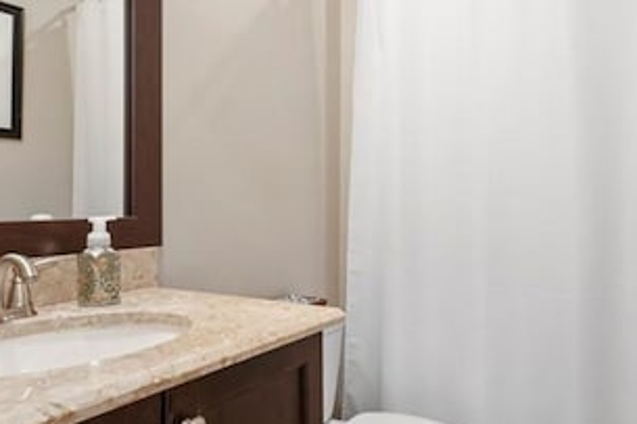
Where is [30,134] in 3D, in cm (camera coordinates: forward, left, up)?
(122, 58, 16)

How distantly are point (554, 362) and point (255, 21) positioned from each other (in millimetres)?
1278

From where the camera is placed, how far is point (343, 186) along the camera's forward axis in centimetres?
203

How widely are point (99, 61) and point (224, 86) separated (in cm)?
36

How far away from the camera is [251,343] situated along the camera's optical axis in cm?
89

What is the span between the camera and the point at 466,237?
1.63 metres

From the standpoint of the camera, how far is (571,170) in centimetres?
141

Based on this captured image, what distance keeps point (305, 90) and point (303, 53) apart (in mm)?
121

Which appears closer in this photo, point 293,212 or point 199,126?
point 199,126

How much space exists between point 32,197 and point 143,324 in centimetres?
35

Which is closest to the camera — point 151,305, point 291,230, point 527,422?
point 151,305

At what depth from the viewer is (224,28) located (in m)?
1.61

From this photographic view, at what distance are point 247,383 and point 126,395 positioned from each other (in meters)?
0.26

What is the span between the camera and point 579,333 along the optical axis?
1403 mm

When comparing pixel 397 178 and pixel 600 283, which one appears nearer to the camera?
pixel 600 283

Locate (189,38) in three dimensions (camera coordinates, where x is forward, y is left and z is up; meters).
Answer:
(1.51, 0.33, 0.45)

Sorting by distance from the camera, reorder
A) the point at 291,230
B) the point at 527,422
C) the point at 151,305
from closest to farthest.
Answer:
the point at 151,305, the point at 527,422, the point at 291,230

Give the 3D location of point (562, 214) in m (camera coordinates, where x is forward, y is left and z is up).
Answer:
(1.44, -0.65, 0.00)

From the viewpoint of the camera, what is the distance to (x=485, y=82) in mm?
1563

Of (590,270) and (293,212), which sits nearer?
(590,270)

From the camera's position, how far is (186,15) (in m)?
1.51

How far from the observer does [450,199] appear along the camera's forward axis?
1.65m

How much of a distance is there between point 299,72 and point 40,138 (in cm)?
86
